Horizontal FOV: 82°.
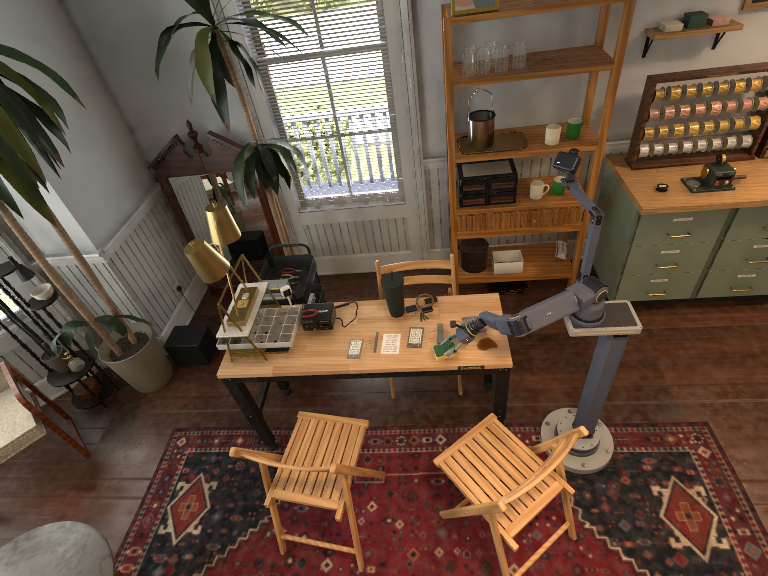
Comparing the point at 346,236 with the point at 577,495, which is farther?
the point at 346,236

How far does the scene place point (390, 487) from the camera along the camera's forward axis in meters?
2.31

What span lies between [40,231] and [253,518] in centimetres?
204.3

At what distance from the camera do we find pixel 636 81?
2.56 meters

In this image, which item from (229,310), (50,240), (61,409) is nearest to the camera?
(229,310)

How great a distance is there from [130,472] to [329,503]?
4.862 feet

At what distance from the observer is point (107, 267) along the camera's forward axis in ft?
8.88

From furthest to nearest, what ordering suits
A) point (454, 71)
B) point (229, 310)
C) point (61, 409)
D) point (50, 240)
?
point (61, 409)
point (50, 240)
point (454, 71)
point (229, 310)

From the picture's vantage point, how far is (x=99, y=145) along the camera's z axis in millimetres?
2693

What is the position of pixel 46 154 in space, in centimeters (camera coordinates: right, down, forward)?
(-166.3, -65.8, 216.0)

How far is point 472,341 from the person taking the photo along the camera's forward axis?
2.00m

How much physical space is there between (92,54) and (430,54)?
79.95 inches

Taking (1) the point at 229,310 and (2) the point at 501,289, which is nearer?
(1) the point at 229,310

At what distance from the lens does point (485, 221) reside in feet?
9.19

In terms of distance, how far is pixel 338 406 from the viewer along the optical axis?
2726 millimetres

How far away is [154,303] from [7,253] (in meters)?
0.85

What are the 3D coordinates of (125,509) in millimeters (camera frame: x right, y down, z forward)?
(-1427, 1223, 2420)

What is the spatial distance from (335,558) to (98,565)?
3.271ft

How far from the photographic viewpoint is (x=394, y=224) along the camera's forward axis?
3334 mm

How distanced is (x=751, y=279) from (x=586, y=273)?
1669 mm

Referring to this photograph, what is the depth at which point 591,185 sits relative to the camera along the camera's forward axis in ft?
8.50

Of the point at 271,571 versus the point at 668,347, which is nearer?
the point at 271,571

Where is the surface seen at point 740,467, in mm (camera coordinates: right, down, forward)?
(1758, 885, 2161)
